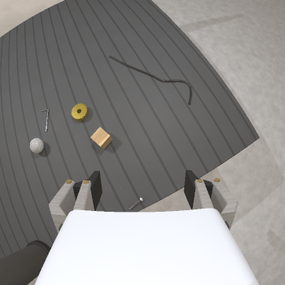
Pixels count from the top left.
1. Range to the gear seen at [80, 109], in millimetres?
447 mm
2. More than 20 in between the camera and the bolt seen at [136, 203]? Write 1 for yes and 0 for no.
0
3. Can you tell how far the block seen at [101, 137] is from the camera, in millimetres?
404 mm
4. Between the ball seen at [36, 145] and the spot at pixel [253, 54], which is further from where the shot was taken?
the spot at pixel [253, 54]
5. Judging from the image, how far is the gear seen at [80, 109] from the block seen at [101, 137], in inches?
4.5 in
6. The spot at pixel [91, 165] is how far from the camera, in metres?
0.424 m
